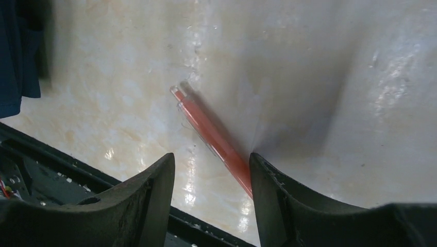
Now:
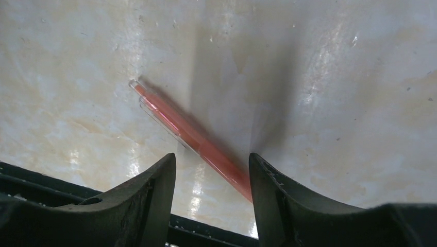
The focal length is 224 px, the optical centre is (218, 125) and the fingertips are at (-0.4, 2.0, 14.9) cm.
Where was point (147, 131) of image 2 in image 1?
[177, 142]
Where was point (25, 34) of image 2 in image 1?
[89, 61]
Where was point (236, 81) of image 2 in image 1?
[252, 100]
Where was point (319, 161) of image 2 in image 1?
[342, 187]
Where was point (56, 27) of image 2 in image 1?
[109, 55]
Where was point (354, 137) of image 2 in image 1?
[382, 164]
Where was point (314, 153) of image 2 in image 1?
[336, 177]
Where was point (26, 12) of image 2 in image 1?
[89, 44]
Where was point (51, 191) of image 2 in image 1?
[109, 185]
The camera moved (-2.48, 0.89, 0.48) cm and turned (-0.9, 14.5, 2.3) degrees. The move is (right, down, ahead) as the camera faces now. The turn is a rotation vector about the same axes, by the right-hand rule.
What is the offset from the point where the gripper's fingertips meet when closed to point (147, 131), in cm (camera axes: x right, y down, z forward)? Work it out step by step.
Same point in image 1: (177, 142)
Lens distortion: small
Corrected for the turn = (177, 142) rotated by (0.9, -14.5, -2.3) degrees = (115, 143)
Shift in x = 115 − 147 = -32 px
Pixels from centre = 115 − 218 = -103 px
Depth = (focal length × move right − pixels from centre × move ahead) ÷ shift = (224 × (-2.48) − (-103) × 0.48) ÷ (-32) = (-555.52 − (-49.44)) ÷ (-32) = -506.08 ÷ (-32) = 15.8 cm
Right of the camera = (x − centre x) × depth ÷ focal length = (147 − 218) × 15.8 ÷ 224 = -5.0 cm
Down from the camera = (y − centre y) × depth ÷ focal length = (131 − 125) × 15.8 ÷ 224 = 0.4 cm
From the fingertips = (right, down, depth) − fingertips = (-5.0, 0.4, 15.8) − (-0.4, 2.0, 14.9) = (-4.6, -1.6, 0.9) cm
Would closing now pinch that exact spot? no
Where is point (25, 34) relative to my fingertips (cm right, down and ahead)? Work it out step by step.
Same point in image 1: (89, 61)
Lens distortion: small
Corrected for the turn = (89, 61) rotated by (0.9, -14.5, -2.3) degrees = (-6, 51)
Shift in x = -6 − 25 = -31 px
Pixels from centre = -6 − 218 = -224 px
Depth = (focal length × move right − pixels from centre × move ahead) ÷ shift = (224 × (-2.48) − (-224) × 0.48) ÷ (-31) = (-555.52 − (-107.52)) ÷ (-31) = -448 ÷ (-31) = 14.5 cm
Right of the camera ≈ -12.7 cm
Down from the camera ≈ -6.0 cm
From the fingertips = (right, down, depth) − fingertips = (-12.7, -6.0, 14.5) − (-0.4, 2.0, 14.9) = (-12.3, -8.0, -0.4) cm
Would closing now pinch that exact spot? no
